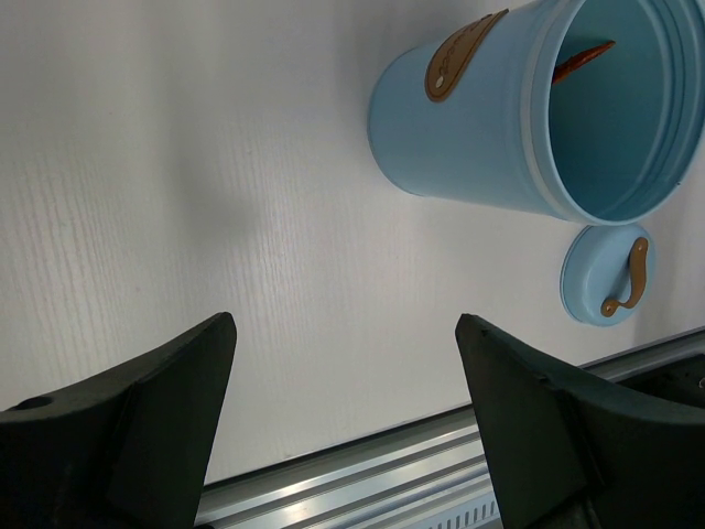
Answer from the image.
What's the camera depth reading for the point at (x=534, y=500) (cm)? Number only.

9.0

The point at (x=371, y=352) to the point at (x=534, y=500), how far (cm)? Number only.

25.1

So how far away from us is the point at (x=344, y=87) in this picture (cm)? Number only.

28.1

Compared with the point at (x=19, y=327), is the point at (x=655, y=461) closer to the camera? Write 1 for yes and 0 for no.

1

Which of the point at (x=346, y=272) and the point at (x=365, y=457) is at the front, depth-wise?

point at (x=346, y=272)

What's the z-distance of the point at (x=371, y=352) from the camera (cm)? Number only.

33.9

